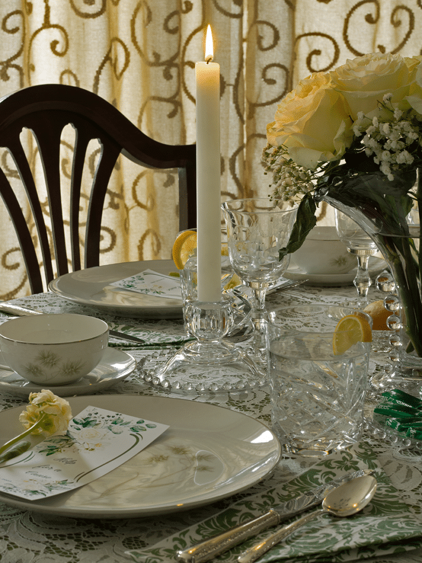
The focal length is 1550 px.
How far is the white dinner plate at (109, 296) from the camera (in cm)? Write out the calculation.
Opposite edges: (66, 299), (180, 299)
Actual size ≈ 13.7 cm
Size in pixels = 180 - 66 = 114 px
Depth = focal length × actual size / size in pixels = 1550 × 13.7 / 114 = 186.3 cm
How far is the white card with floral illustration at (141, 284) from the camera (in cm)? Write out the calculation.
Opposite edges: (110, 284), (181, 299)
Actual size ≈ 8.9 cm
Size in pixels = √((181 - 110)² + (299 - 284)²) = 73 px
Depth = focal length × actual size / size in pixels = 1550 × 8.9 / 73 = 189.0 cm
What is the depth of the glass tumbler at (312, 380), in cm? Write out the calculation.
Opposite edges: (318, 303), (318, 456)
Actual size ≈ 13.8 cm
Size in pixels = 456 - 303 = 153 px
Depth = focal length × actual size / size in pixels = 1550 × 13.8 / 153 = 139.8 cm
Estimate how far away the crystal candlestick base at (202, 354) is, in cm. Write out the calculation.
Opposite edges: (151, 378), (265, 378)
Actual size ≈ 11.4 cm
Size in pixels = 265 - 151 = 114 px
Depth = focal length × actual size / size in pixels = 1550 × 11.4 / 114 = 155.0 cm
